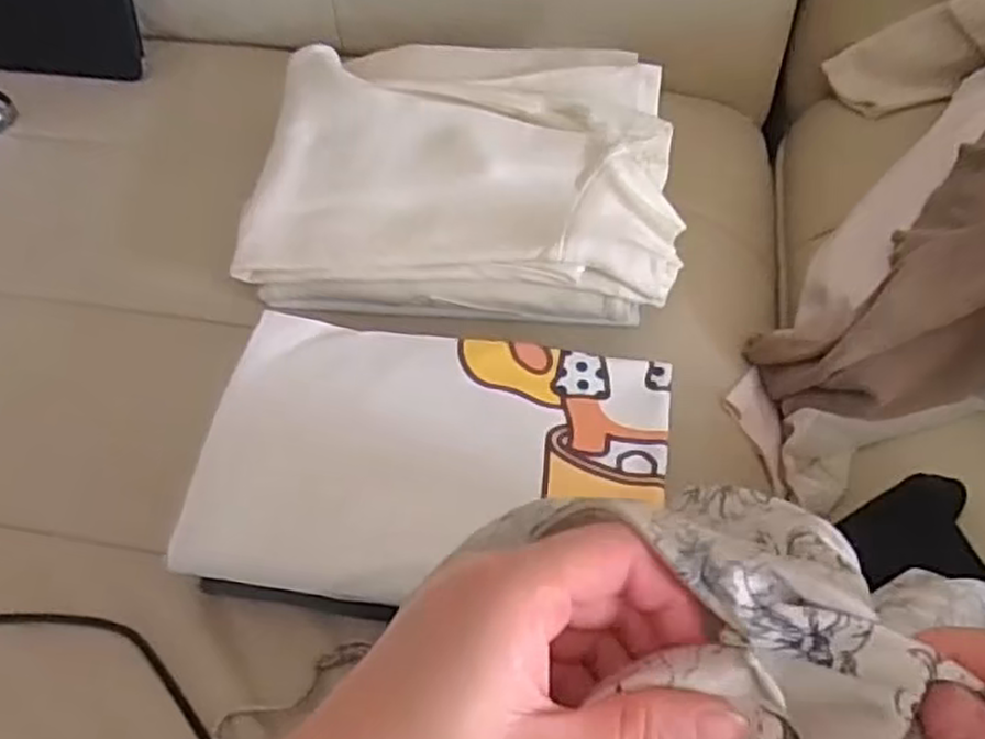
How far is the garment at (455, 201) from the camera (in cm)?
58.6
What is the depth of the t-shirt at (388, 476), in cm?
46.0
